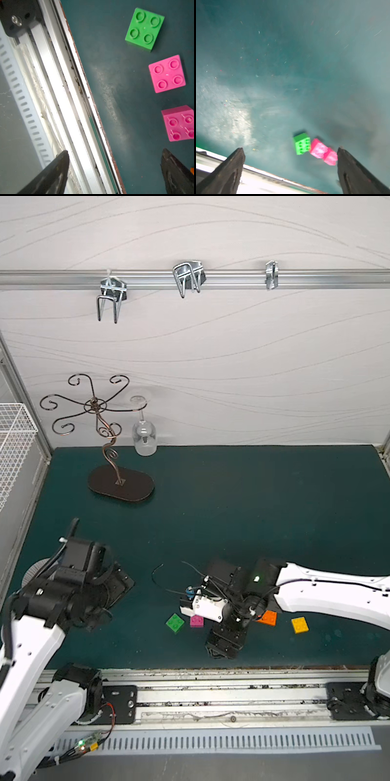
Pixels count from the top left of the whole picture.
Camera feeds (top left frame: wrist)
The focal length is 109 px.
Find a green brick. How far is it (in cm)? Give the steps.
Location: (144, 28)
Edge pixels: (130, 23), (158, 34)
Apparent size = sqrt((158 - 130)^2 + (34 - 23)^2) = 30 px
Actual size: about 3.2 cm
Distance = focal length * actual size / apparent size = 109 * 3.2 / 30 = 11.6 cm
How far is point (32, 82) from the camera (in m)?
0.187
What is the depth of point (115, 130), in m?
0.168
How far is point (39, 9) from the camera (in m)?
0.159
